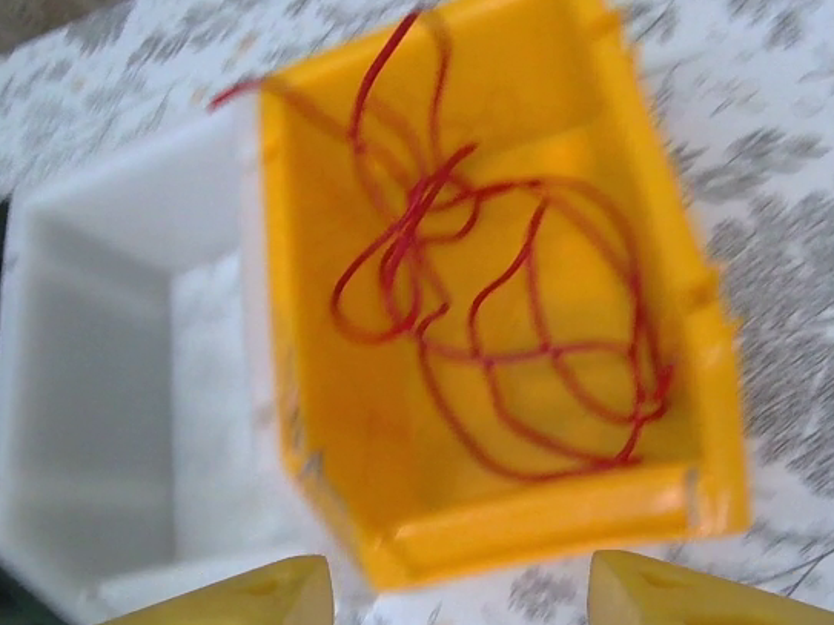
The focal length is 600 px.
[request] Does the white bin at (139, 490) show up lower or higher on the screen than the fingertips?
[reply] higher
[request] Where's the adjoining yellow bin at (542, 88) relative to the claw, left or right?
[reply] right
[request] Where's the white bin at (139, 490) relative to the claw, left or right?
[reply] left
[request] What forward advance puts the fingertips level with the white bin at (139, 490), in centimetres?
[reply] about 13.1 cm
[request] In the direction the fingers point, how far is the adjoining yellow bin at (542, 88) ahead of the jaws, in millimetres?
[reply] about 175 mm
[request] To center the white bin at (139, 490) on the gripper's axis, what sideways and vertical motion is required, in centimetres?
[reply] left 13.1 cm and down 8.5 cm
